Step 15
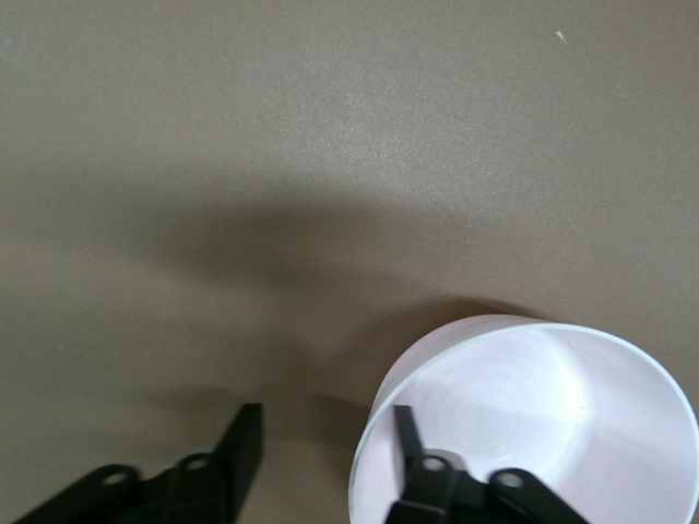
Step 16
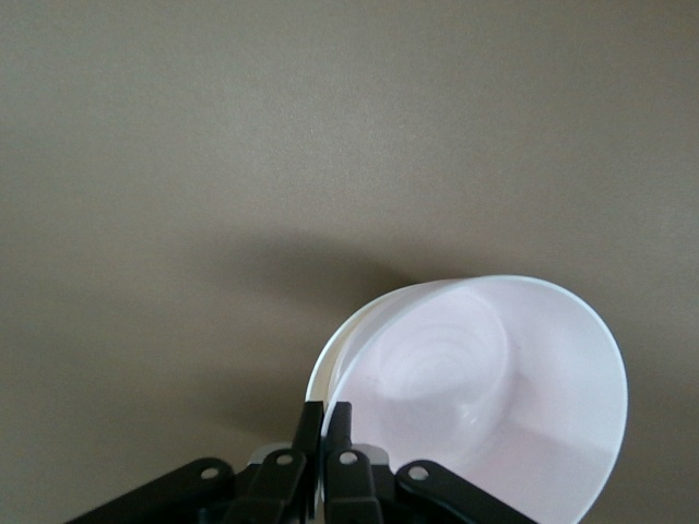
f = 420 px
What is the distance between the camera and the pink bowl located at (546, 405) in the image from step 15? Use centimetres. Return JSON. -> {"result_cm": 17.4}
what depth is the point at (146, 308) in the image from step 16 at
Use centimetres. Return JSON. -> {"result_cm": 23.7}
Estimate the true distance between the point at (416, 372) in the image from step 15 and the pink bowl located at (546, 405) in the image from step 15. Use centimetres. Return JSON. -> {"result_cm": 7.2}
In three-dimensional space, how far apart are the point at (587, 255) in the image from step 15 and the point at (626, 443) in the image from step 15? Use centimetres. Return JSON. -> {"result_cm": 7.2}
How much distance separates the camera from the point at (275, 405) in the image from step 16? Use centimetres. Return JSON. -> {"result_cm": 24.6}
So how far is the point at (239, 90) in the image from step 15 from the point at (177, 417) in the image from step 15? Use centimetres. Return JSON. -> {"result_cm": 13.3}
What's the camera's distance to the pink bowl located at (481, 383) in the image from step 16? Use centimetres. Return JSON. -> {"result_cm": 21.5}
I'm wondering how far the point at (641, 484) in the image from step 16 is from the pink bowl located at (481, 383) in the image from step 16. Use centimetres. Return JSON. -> {"result_cm": 13.3}
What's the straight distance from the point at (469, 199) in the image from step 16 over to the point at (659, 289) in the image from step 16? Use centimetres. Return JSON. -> {"result_cm": 11.7}
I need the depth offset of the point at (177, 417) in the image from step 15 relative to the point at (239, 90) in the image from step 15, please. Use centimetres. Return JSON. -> {"result_cm": 2.7}
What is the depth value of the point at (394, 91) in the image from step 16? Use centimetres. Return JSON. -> {"result_cm": 21.3}
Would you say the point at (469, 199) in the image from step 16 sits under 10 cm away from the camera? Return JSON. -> {"result": false}
